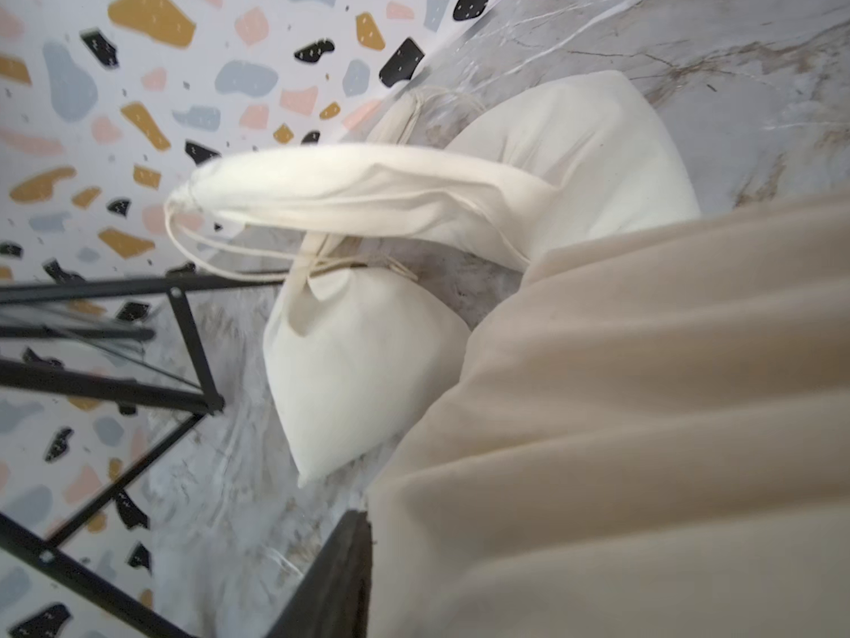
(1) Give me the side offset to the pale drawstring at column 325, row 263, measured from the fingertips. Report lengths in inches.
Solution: 2.8 left
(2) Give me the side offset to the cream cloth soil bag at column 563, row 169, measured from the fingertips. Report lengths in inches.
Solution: 2.8 right
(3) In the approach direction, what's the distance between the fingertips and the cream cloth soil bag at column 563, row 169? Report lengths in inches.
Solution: 6.3
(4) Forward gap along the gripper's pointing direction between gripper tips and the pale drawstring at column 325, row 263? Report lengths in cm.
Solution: 16.9
